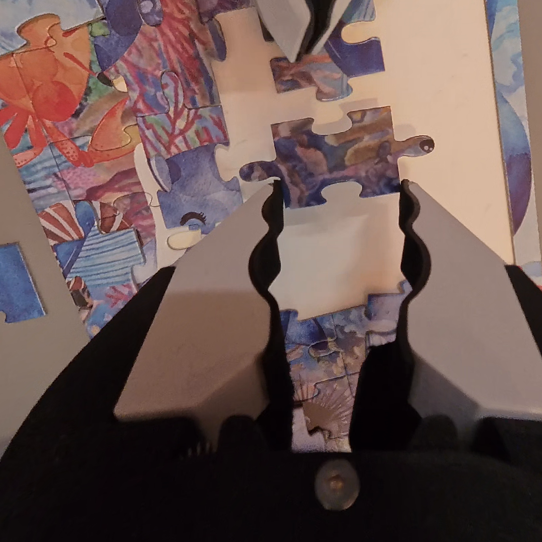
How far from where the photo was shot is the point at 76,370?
0.256 ft

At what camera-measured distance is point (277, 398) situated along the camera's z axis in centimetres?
20.0

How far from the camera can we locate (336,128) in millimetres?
143

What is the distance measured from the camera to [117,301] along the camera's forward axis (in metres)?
0.190

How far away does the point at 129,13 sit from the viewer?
0.148 meters

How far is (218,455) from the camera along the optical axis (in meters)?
0.059

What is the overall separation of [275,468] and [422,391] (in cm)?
3.1

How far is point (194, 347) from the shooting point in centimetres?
7.8

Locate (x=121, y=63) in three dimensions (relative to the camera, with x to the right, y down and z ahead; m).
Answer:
(-0.057, -0.082, 0.154)

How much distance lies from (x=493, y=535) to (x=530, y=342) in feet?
0.121

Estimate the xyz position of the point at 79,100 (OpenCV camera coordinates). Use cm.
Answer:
(-7.4, -6.9, 16.1)

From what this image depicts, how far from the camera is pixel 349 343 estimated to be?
0.625ft

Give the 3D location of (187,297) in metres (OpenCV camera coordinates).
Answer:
(-0.017, 0.005, 0.089)

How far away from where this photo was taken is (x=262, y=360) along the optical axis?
2.92 inches

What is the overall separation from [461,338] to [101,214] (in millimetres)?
156

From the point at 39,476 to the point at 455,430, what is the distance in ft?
0.197

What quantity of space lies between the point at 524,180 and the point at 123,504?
183 millimetres

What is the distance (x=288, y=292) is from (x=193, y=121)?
86 mm
